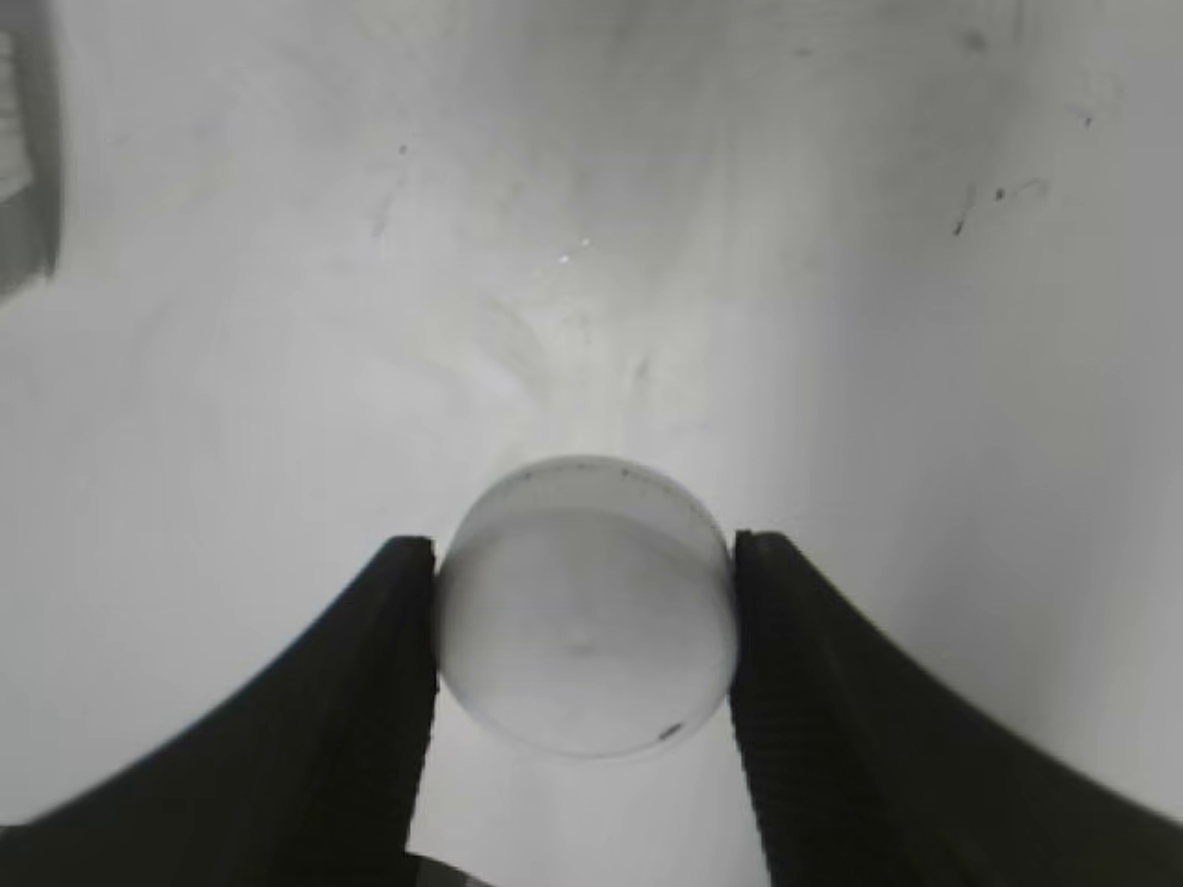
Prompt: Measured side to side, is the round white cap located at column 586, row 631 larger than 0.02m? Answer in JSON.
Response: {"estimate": true}

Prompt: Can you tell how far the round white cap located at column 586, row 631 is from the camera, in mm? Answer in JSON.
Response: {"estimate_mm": 111}

